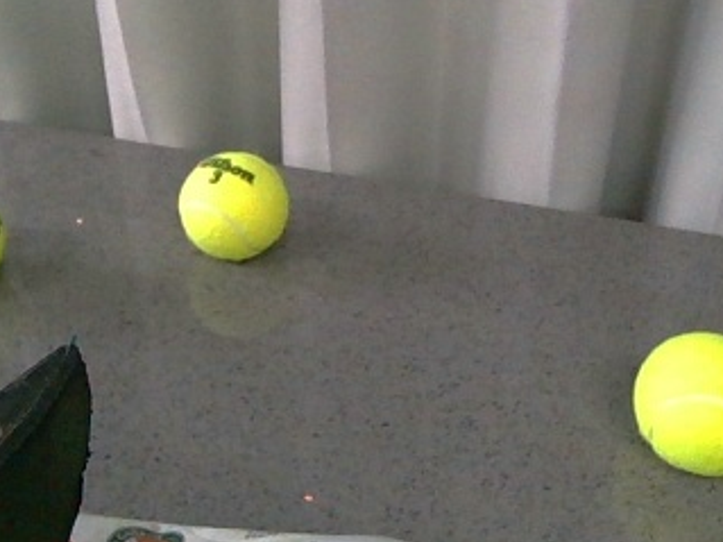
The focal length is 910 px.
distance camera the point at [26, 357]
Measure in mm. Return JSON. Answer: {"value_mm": 523}
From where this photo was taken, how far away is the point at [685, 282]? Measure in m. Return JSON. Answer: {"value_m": 0.585}
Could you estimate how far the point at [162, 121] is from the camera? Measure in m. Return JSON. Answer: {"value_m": 0.715}
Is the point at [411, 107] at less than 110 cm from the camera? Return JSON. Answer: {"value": true}
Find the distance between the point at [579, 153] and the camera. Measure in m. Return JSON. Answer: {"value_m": 0.630}
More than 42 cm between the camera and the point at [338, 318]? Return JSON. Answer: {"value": true}
